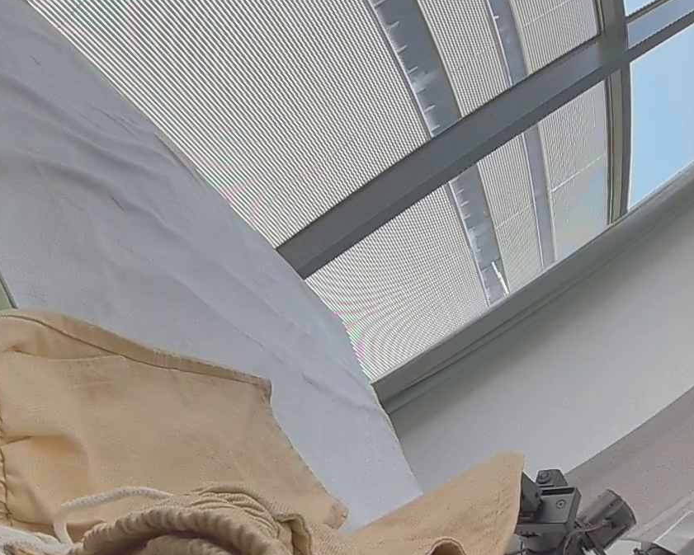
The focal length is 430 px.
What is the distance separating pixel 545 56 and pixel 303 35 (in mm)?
987

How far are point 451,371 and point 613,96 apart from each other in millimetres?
1553

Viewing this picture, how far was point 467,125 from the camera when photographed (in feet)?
5.254

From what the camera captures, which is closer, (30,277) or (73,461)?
(73,461)

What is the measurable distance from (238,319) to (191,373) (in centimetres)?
25.8

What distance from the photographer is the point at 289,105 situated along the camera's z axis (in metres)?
1.311

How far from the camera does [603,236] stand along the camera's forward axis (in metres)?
2.198

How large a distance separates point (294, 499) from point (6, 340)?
1.159ft

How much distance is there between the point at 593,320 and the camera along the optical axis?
2.151 metres

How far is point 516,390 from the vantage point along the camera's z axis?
213.5 centimetres

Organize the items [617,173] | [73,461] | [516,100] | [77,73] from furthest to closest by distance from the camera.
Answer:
[617,173] > [516,100] > [77,73] > [73,461]

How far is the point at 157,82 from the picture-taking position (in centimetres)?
107.3

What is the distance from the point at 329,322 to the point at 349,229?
1.140 ft

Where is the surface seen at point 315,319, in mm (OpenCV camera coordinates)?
(-94, 128, 1314)

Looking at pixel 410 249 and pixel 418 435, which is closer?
pixel 410 249

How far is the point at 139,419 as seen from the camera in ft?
0.942

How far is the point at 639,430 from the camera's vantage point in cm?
189.3

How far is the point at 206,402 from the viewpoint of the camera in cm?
40.5

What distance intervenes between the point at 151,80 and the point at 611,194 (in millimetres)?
2281

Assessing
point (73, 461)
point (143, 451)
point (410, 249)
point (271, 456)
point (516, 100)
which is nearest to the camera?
point (73, 461)

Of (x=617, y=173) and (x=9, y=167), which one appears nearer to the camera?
(x=9, y=167)

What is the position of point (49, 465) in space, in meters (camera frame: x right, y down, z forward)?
(-0.150, 0.093, 0.169)

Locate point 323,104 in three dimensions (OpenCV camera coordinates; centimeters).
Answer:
(-6.0, -55.9, 136.1)
